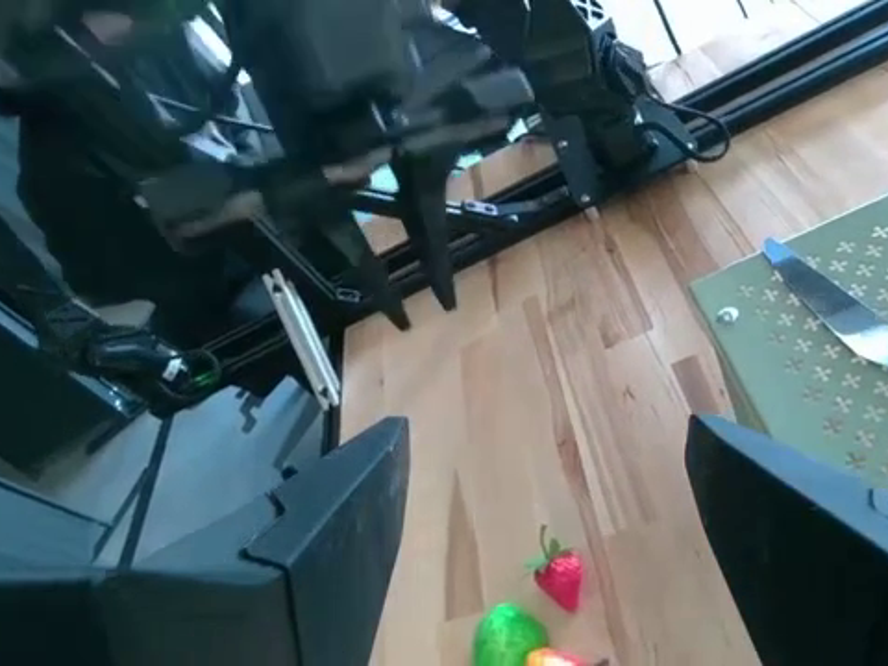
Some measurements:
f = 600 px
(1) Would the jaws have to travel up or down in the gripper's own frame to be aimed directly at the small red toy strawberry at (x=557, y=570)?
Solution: The gripper should go down.
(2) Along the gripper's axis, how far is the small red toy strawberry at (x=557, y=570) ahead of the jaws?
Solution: 0.205 metres from the fingertips.
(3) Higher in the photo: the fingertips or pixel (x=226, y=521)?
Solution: In the photo, the fingertips appear higher than pixel (x=226, y=521).
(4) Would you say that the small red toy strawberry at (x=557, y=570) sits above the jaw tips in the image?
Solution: No.
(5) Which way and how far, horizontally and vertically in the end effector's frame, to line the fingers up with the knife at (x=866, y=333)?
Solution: The gripper should go 0.138 metres right and 0.030 metres down.
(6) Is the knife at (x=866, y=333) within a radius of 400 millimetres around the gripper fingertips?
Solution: yes
